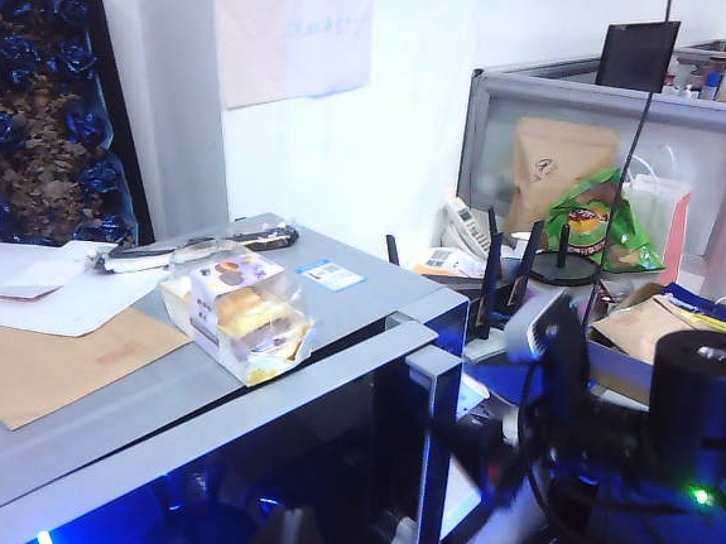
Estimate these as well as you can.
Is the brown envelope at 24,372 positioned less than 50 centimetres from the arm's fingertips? Yes
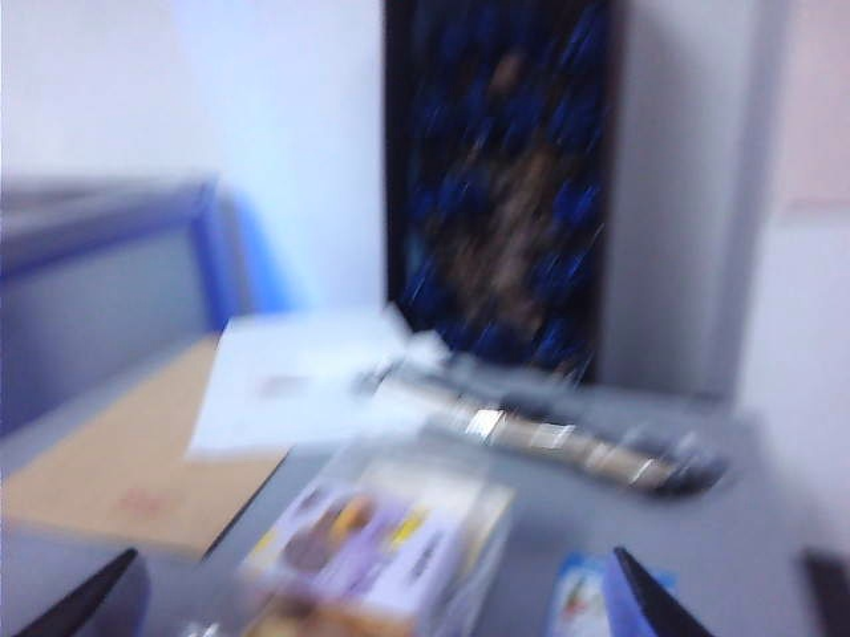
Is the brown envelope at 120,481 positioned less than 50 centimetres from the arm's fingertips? Yes
